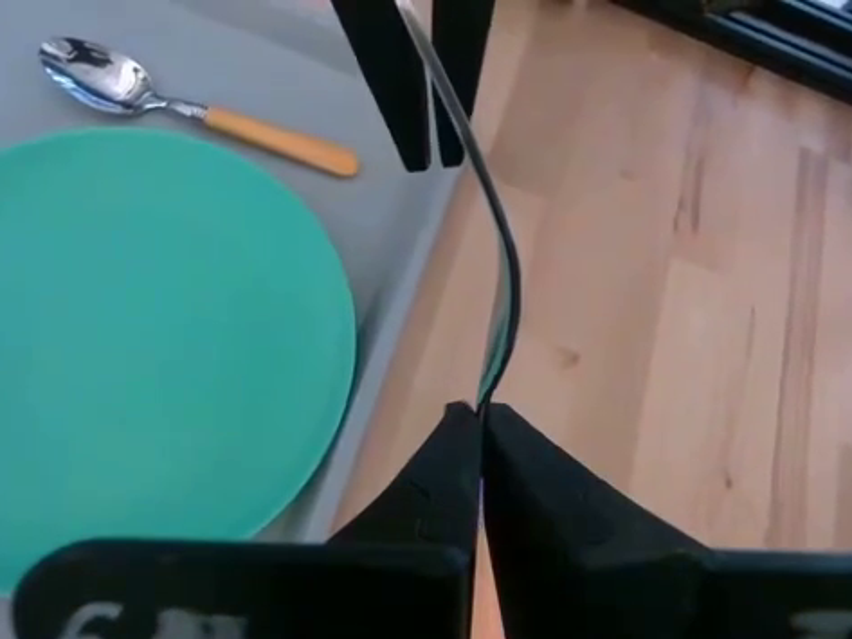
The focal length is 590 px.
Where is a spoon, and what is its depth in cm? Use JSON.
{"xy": [181, 105], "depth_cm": 36.3}
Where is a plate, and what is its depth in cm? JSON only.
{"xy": [74, 342], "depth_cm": 30.7}
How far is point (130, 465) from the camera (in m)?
0.290
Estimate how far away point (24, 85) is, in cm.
35.4
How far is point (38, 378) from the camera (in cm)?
29.8
